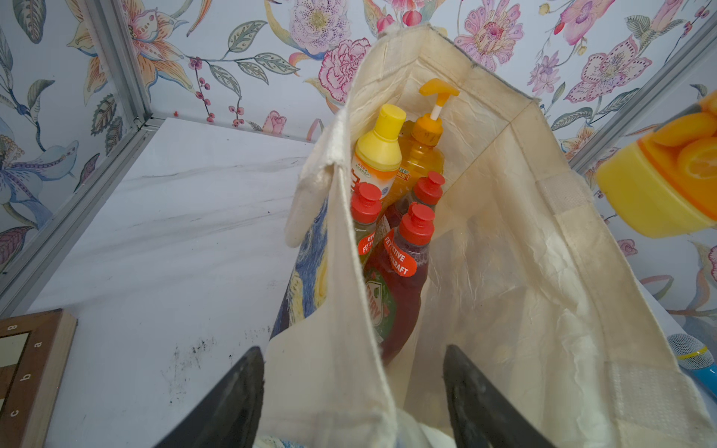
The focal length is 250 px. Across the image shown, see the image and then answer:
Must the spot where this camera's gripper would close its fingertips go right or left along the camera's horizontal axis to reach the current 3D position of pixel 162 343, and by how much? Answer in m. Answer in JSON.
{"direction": "left", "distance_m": 0.216}

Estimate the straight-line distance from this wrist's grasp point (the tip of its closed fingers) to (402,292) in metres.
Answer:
0.14

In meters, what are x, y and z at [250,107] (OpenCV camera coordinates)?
(-0.238, -0.237, 0.575)

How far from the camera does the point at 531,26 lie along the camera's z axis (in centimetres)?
54.2

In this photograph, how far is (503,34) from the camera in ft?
1.79

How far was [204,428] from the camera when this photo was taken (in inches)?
2.39

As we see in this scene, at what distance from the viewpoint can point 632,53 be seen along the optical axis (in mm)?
602

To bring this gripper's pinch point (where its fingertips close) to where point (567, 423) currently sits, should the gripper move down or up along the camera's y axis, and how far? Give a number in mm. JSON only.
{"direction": "down", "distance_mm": 79}

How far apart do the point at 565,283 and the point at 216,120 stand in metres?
0.68

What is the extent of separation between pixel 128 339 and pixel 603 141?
1136 mm

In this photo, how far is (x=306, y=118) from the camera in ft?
2.00

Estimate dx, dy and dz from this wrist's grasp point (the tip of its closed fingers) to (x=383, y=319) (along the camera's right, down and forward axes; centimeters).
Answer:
(2.7, 3.9, 14.4)

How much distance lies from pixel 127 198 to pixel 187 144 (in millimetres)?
151

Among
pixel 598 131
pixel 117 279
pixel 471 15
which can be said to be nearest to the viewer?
pixel 117 279

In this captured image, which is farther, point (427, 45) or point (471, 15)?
point (471, 15)

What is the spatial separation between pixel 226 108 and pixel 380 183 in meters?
0.47

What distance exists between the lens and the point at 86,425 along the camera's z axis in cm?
22.7

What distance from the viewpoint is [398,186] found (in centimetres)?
32.0

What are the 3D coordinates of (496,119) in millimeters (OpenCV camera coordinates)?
(159, -104, 282)

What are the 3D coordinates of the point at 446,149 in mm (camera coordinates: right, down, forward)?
(123, -87, 338)

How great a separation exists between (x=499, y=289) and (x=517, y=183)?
10.6cm

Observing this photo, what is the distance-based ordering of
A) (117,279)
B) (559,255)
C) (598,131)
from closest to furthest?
(559,255), (117,279), (598,131)

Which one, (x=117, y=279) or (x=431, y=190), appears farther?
(x=117, y=279)

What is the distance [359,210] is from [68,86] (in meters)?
0.51

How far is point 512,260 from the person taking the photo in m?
0.26

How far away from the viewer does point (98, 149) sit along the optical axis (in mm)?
457

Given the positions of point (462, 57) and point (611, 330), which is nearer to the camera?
point (611, 330)
